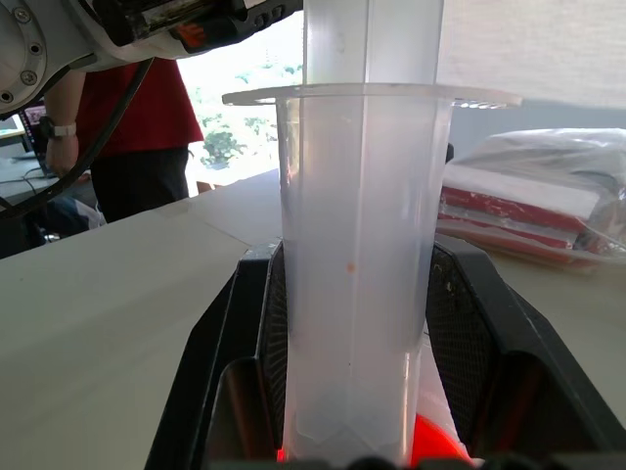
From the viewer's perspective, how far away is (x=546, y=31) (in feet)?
2.174

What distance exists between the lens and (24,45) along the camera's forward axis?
0.516 ft

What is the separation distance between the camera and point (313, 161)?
0.077m

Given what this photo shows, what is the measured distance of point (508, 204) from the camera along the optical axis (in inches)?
14.72

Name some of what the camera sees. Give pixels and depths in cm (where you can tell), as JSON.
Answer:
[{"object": "red shirt", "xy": [147, 117]}, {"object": "syringe barrel", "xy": [356, 245], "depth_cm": 7.8}]

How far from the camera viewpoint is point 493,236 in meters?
0.379

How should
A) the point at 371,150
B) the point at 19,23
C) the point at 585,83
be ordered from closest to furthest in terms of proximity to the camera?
1. the point at 371,150
2. the point at 19,23
3. the point at 585,83

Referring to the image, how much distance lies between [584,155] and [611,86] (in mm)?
269

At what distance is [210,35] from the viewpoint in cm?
12.7

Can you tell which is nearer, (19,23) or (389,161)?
(389,161)

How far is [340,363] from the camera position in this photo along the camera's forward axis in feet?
0.280

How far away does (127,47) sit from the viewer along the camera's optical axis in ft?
0.531

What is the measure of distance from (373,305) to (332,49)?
0.052 meters

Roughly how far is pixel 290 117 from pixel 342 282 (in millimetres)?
35

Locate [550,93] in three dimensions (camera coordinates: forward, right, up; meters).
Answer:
(0.693, 0.441, 0.257)

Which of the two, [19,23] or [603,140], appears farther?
[603,140]

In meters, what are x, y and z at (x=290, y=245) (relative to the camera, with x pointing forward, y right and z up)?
(0.086, -0.004, -0.002)
